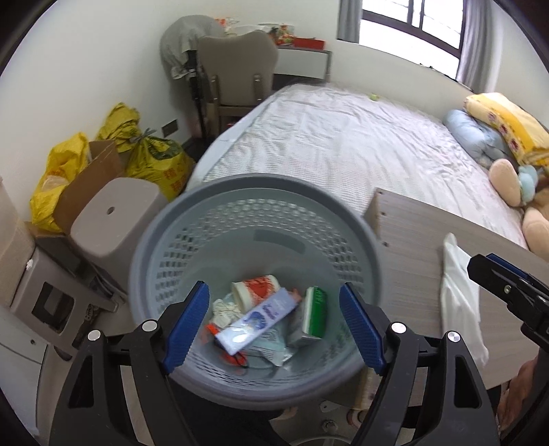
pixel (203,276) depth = 32 centimetres.
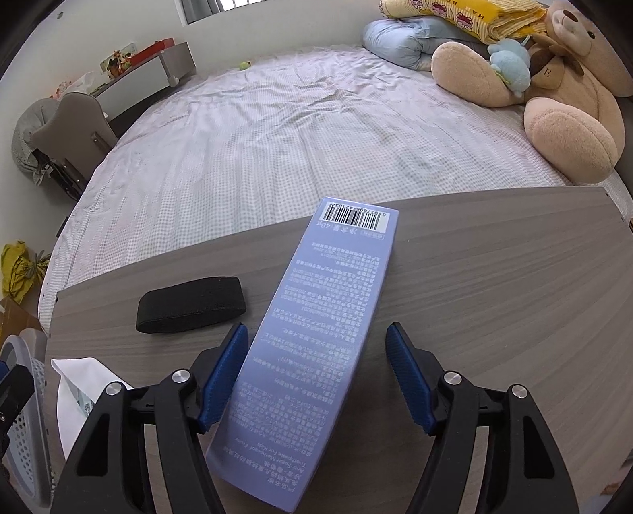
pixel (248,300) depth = 14 centimetres.
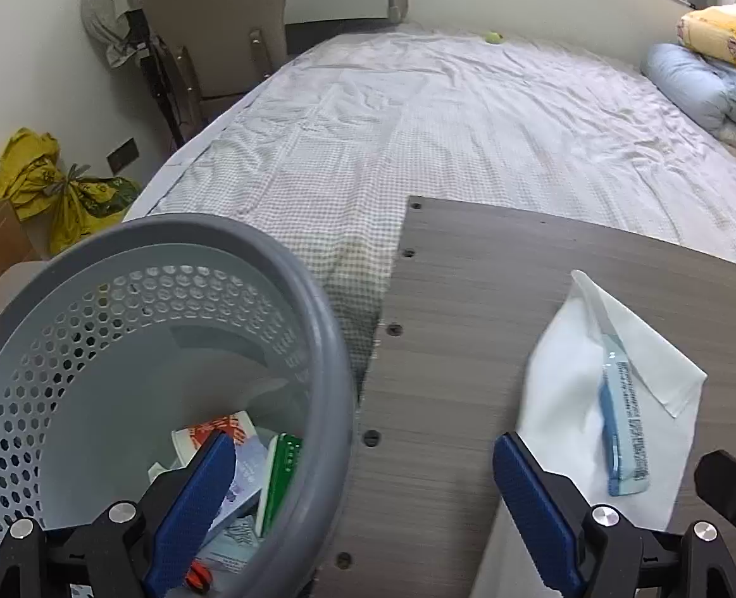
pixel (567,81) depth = 80 centimetres.
